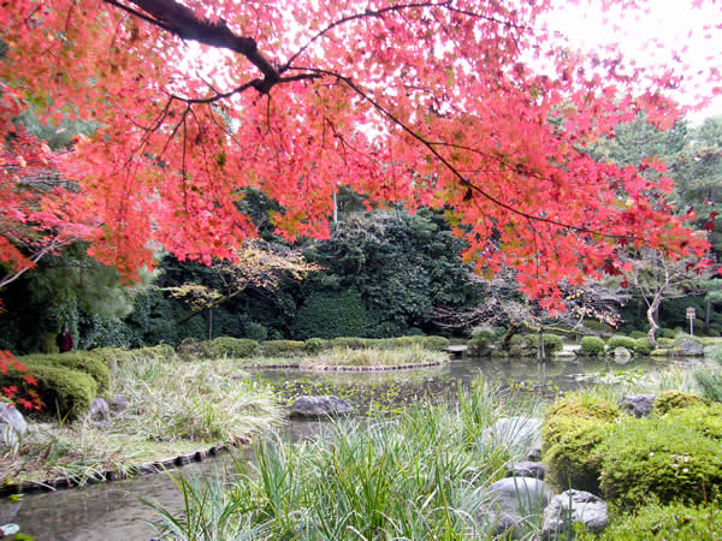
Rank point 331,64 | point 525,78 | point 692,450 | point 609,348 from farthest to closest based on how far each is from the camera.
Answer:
point 609,348 → point 331,64 → point 525,78 → point 692,450

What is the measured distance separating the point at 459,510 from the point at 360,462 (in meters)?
0.65

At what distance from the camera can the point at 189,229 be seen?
377 centimetres

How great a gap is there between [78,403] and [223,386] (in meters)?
2.13

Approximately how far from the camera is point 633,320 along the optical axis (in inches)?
739

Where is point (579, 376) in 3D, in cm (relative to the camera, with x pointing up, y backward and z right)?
(-207, -898, 424)

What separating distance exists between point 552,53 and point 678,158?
17279mm

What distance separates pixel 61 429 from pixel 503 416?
14.1 ft

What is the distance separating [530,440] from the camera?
3980 millimetres

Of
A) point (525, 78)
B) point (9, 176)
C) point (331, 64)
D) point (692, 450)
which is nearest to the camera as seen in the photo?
point (692, 450)

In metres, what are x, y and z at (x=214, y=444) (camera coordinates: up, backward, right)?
(-1.83, -4.86, -1.54)

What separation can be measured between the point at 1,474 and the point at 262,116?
343 centimetres

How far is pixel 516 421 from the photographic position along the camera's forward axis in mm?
3828

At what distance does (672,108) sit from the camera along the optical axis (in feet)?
8.44

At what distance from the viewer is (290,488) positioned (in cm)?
260

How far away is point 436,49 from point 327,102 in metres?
0.86

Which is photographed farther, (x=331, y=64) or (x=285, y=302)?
(x=285, y=302)

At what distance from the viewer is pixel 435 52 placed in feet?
9.25

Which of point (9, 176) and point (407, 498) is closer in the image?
point (407, 498)

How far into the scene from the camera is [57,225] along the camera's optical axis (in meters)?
5.44

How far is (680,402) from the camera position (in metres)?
3.65

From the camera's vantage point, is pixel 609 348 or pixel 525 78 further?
pixel 609 348

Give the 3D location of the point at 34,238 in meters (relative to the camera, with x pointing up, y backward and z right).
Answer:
(0.39, -5.61, -3.96)
